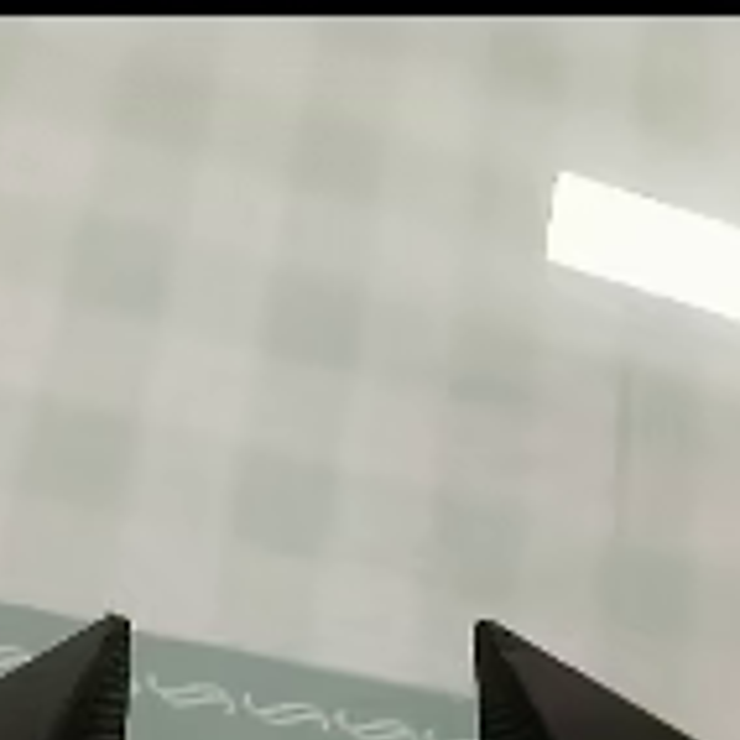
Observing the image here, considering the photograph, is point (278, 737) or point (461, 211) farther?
point (461, 211)

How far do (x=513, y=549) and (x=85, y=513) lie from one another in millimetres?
165

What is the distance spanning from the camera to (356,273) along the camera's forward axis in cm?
51.6

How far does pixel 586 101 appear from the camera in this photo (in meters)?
0.588

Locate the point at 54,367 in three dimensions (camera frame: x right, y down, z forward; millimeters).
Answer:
(-116, -1, 459)

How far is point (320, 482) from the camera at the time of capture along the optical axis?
1.552ft

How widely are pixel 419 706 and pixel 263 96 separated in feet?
0.851

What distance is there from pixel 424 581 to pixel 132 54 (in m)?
0.245

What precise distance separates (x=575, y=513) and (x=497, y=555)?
0.133 feet

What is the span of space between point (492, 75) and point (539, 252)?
88 millimetres

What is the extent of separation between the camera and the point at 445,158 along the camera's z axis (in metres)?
0.552

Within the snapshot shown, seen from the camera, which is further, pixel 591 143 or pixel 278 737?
pixel 591 143

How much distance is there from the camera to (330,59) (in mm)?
551

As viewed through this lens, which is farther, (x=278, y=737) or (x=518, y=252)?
(x=518, y=252)

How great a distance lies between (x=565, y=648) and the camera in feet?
1.561

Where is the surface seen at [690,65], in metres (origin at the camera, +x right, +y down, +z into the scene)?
(0.152, -0.145, 0.616)

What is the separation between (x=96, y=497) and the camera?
0.443 m

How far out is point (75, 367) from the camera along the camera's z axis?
46.2cm

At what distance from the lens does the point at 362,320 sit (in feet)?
1.665

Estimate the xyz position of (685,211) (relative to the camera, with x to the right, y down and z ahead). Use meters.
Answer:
(0.143, -0.072, 0.581)

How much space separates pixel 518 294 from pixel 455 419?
2.66 inches
